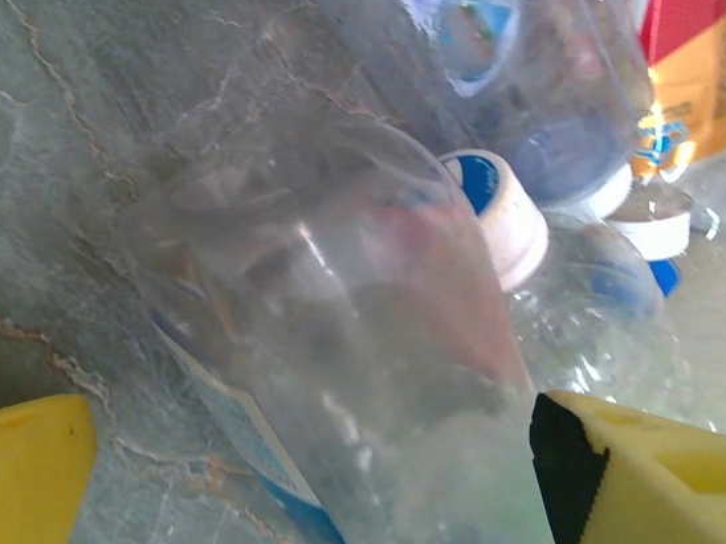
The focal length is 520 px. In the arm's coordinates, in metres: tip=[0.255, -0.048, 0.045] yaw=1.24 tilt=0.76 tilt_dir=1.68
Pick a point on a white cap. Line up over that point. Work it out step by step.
White cap: pixel (513, 225)
Spot straight below the gripper: (210, 361)
Gap right in the image ≈ 0.048 m
Gap up in the image ≈ 0.031 m
Image right, in the arm's axes = (cos(yaw), sin(yaw)) = (cos(1.24), sin(1.24)) = (0.325, 0.946)
Image up, in the arm's axes = (-sin(yaw), cos(yaw)) = (-0.946, 0.325)
Move = gap right * image right + gap up * image up = 0.048 * (0.325, 0.946) + 0.031 * (-0.946, 0.325) = (-0.014, 0.055) m
Goal = tip + move = (0.255, -0.048) + (-0.014, 0.055) = (0.241, 0.007) m
Distance to move = sqrt((-0.014)^2 + 0.055^2) = 0.057 m
Lined up before moving (within 0.02 m)? 0.057 >= 0.02, so no
